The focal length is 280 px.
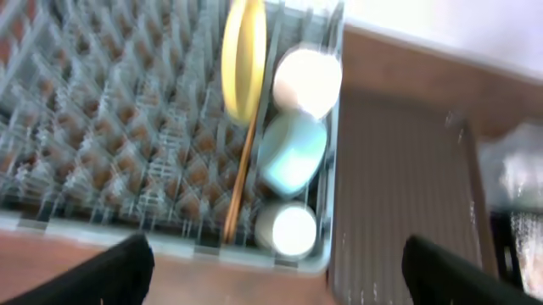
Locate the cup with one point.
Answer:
(287, 229)

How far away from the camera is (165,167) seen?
0.426 meters

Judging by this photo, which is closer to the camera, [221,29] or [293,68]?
[293,68]

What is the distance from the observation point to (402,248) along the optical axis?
458 millimetres

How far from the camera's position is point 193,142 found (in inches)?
17.73

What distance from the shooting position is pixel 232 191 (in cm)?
43.0

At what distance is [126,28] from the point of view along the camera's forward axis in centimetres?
50.4

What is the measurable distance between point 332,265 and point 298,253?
0.391 ft

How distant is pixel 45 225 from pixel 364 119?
1.670 feet

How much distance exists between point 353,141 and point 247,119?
0.214 meters

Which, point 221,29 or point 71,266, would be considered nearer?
point 71,266

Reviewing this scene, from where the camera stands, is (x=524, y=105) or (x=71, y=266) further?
(x=524, y=105)

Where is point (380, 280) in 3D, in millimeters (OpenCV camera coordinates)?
(169, 202, 433)

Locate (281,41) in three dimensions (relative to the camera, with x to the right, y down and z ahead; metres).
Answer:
(0.015, -0.225, 0.551)

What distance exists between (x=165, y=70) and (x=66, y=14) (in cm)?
19.3

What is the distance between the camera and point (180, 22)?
1.712 ft

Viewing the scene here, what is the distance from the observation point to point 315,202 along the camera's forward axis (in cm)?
38.7

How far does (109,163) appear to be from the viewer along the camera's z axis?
1.356ft
